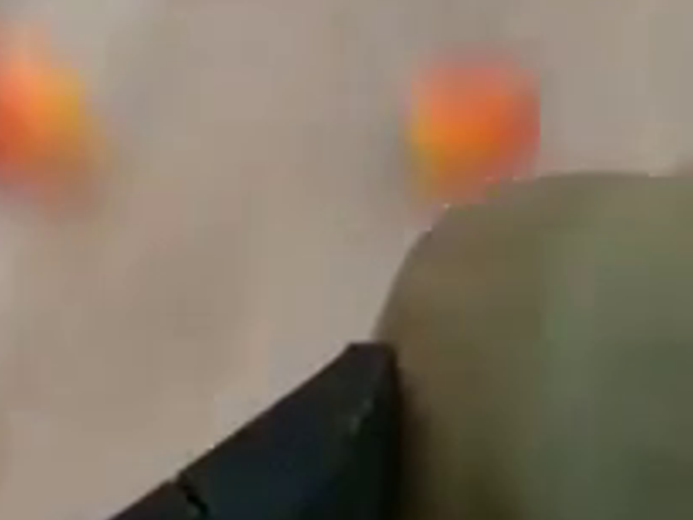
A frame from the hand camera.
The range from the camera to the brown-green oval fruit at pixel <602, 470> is 9 cm.
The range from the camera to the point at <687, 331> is 9 cm.
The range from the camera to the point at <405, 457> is 10 cm.
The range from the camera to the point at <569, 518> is 9 cm.
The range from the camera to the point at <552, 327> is 9 cm.
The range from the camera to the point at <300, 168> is 30 cm.
